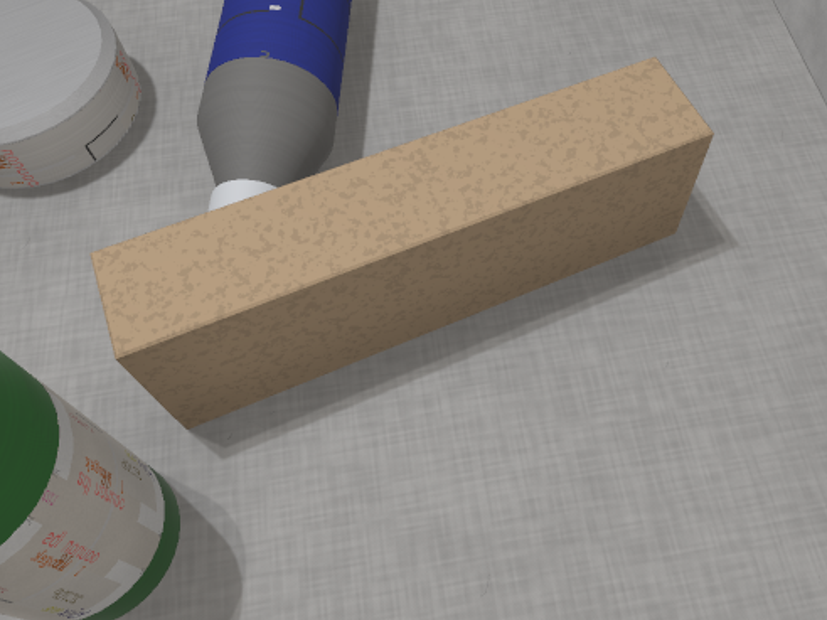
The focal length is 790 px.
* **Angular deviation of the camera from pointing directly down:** 28 degrees
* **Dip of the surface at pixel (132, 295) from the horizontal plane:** 0 degrees
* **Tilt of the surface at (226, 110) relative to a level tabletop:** 31 degrees
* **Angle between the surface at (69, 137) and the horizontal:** 90 degrees
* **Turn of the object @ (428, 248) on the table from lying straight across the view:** 22 degrees
